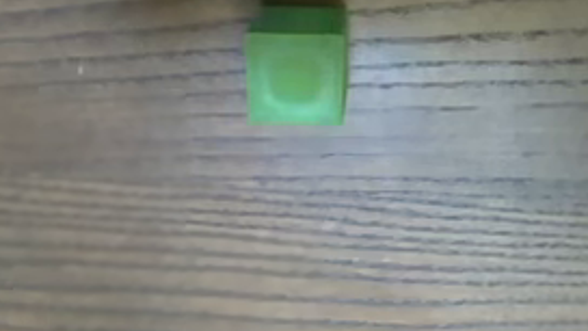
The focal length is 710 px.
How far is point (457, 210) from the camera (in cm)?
22.5
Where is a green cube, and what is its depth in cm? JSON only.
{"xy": [297, 35], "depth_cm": 18.1}
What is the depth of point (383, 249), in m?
0.233
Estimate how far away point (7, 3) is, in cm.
21.2
